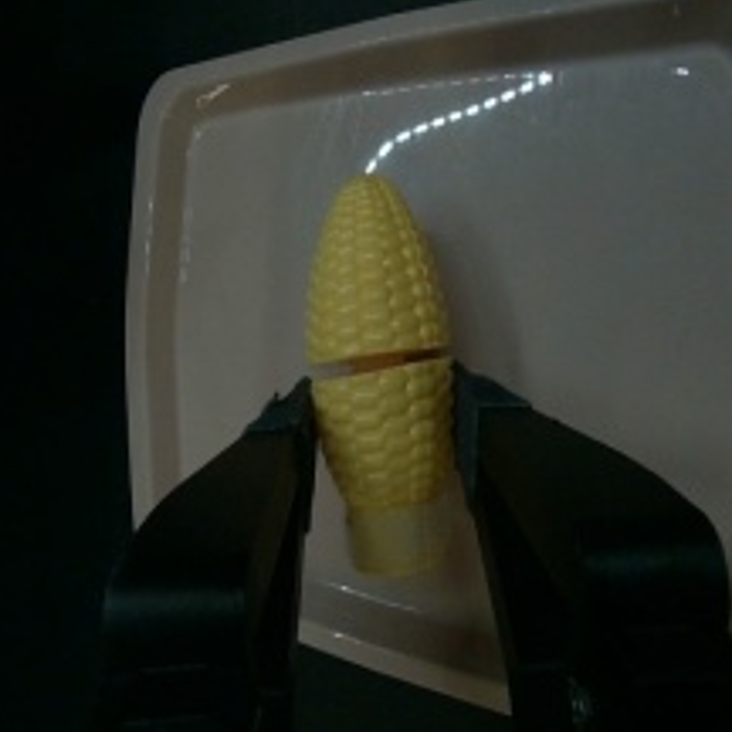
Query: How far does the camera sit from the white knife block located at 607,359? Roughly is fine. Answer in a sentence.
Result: I'd need a view that shows the white knife block, and this one doesn't.
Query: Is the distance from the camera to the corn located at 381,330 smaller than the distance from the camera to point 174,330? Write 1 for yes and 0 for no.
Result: 1
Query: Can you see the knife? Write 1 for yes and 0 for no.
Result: 0
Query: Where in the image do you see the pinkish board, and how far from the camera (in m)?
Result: 215,164, 0.19 metres
